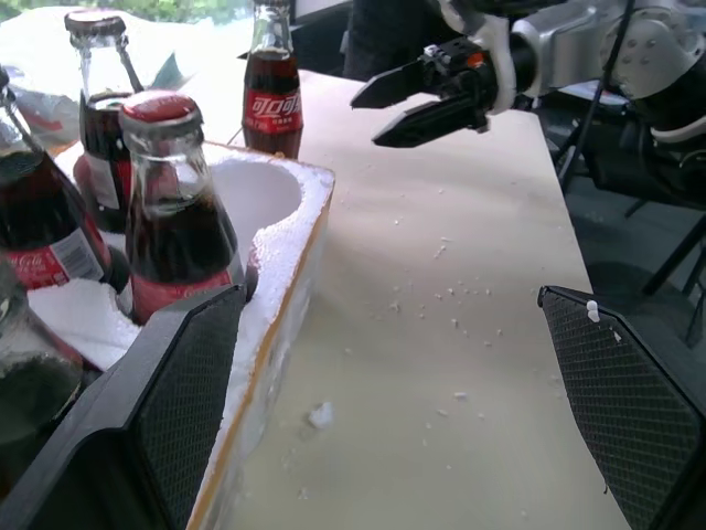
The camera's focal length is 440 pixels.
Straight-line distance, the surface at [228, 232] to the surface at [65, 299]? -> 77 millimetres
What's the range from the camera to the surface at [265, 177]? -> 275 millimetres
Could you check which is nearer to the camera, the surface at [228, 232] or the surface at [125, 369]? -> the surface at [125, 369]
